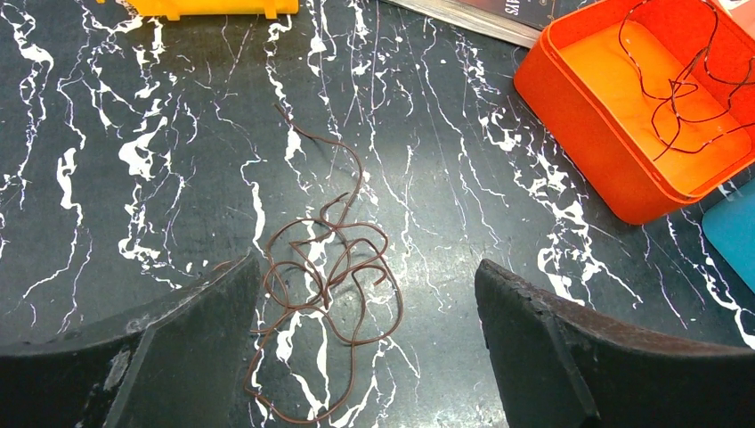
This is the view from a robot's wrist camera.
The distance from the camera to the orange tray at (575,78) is 30.9 cm.
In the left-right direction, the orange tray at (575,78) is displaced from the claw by 16.8 cm to the right.
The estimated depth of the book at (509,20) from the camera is 37.8 cm.
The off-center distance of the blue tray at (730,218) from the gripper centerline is 30.0 cm to the right.
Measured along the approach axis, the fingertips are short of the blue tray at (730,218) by 11.9 cm.
